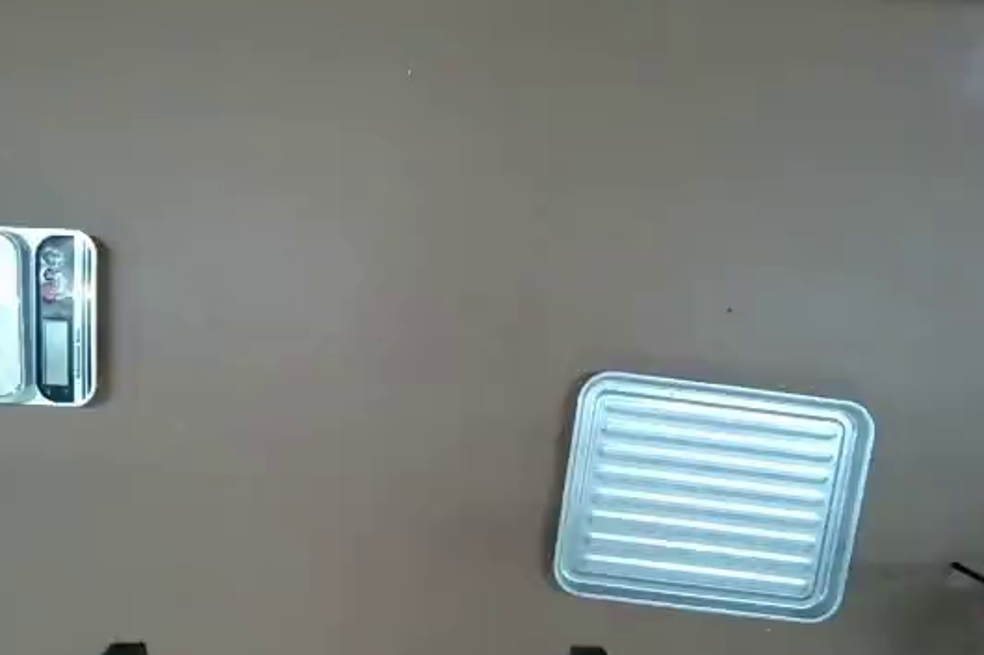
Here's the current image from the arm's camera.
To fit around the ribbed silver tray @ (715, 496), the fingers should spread 25.8 cm.
